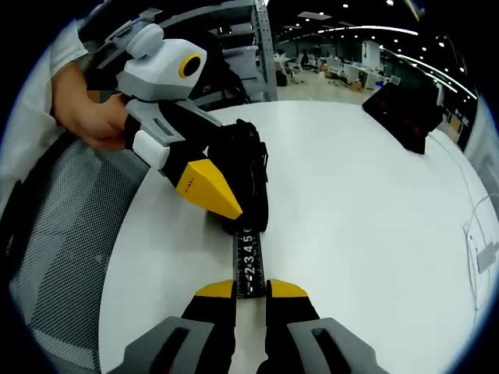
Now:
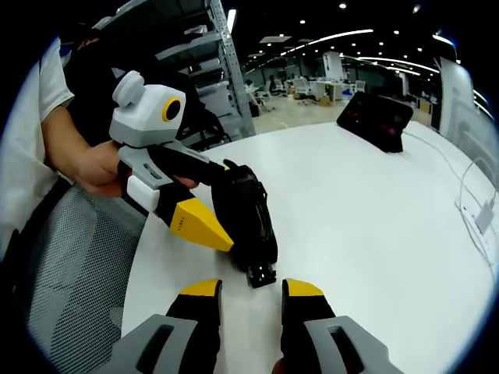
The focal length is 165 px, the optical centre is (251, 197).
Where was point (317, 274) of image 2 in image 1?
[306, 258]
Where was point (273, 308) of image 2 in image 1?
hidden
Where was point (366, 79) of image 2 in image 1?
[401, 77]
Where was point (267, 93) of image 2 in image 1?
[297, 66]
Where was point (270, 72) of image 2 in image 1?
[304, 46]
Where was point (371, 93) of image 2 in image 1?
[403, 89]
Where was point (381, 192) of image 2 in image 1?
[394, 189]
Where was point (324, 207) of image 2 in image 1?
[331, 188]
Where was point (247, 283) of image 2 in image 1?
[232, 250]
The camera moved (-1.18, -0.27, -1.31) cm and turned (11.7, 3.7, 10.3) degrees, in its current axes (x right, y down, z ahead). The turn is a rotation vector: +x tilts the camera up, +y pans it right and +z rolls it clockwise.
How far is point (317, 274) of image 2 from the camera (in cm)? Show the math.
In image 1: (306, 258)
Lens distortion: too large to triangulate
Depth ≈ 14.3 cm
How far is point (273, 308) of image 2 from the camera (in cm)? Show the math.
In image 1: hidden, so can't triangulate
Depth ≈ 12.7 cm
